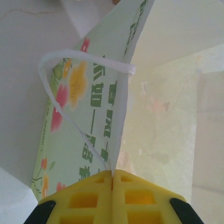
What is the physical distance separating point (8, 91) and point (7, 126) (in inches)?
2.16

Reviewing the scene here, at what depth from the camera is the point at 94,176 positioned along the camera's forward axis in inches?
3.26

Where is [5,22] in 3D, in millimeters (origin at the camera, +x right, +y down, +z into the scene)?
(-168, -141, 284)

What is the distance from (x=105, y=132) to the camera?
10.8cm

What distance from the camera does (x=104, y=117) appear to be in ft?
0.370

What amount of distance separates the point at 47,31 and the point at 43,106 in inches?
5.19

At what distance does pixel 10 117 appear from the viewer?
28.5cm

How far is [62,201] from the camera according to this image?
6.3 centimetres

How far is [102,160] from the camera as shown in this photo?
106mm

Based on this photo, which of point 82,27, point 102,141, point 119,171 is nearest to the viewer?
point 119,171

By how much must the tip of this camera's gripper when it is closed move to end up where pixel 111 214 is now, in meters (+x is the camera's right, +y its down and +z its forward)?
(0.000, -0.003, -0.037)

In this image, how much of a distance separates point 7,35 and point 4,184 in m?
0.233

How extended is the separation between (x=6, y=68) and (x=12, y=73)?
0.011m

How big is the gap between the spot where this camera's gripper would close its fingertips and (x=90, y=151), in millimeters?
33

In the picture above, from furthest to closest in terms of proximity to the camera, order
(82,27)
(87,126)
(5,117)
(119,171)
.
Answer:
(82,27), (5,117), (87,126), (119,171)

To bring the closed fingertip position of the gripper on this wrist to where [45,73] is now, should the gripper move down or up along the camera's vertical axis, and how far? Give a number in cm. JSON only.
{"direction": "up", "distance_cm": 10.1}

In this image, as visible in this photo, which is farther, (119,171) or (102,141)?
(102,141)

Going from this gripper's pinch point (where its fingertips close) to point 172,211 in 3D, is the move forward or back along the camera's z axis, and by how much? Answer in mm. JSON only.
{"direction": "back", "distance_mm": 36}

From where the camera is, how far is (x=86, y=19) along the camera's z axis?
0.362 meters

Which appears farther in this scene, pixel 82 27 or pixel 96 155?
pixel 82 27

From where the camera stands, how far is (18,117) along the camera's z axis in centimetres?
29.1

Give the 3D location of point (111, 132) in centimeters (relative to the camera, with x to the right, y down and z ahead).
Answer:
(0.0, 1.1, 10.2)

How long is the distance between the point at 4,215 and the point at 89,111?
0.851 ft

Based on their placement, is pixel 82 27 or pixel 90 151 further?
pixel 82 27

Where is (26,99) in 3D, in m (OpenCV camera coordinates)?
(-0.141, -0.020, 0.298)

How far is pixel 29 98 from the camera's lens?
300mm
